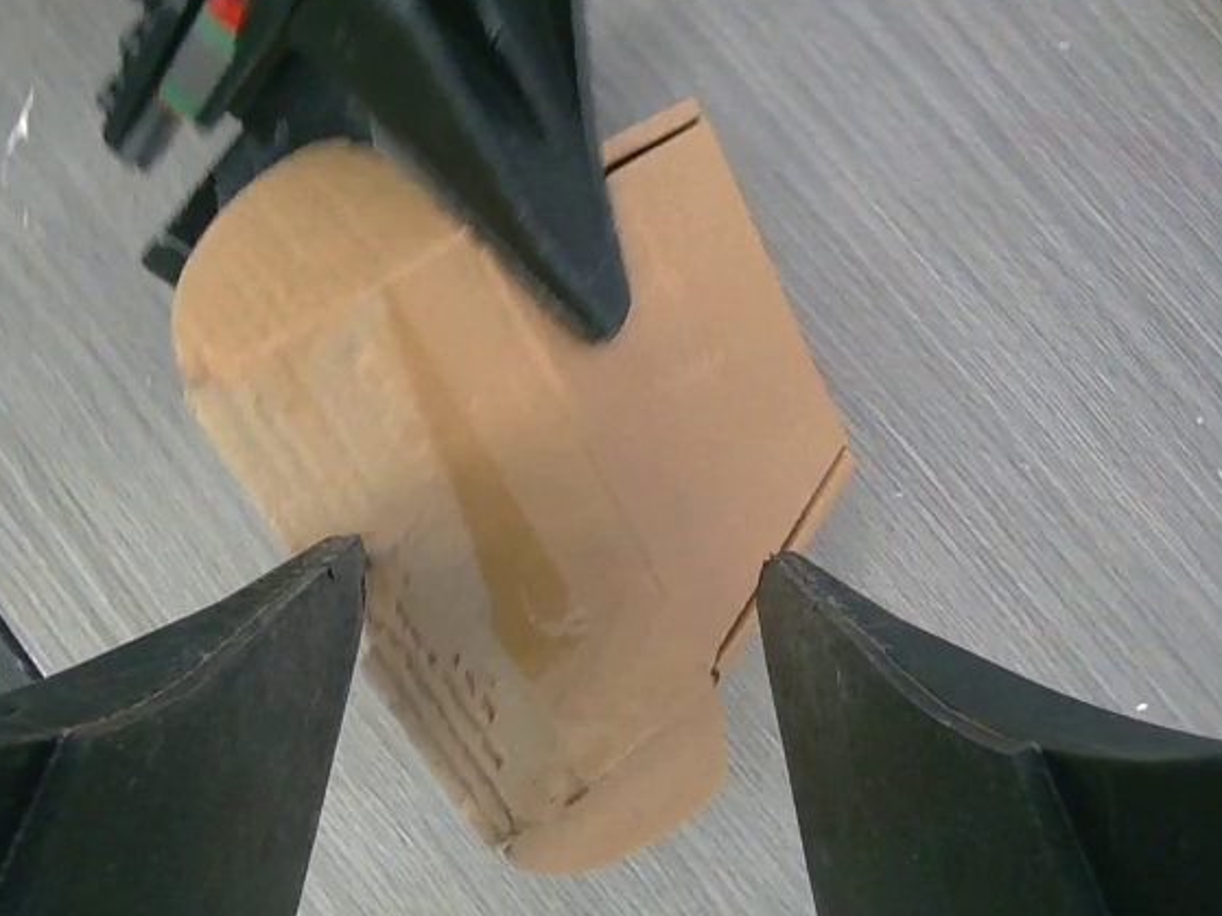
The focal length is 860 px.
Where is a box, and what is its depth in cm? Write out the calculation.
Location: (573, 506)
Edge pixels: (374, 154), (720, 672)
Size in the image = √((720 - 374)² + (672 - 154)²) = 623 px
Physical size ≈ 12.5 cm
Distance = focal length × physical size / size in the image = 860 × 12.5 / 623 = 17.3 cm
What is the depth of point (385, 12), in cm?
12.8
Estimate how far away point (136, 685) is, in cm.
8.4
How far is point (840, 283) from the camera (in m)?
0.311
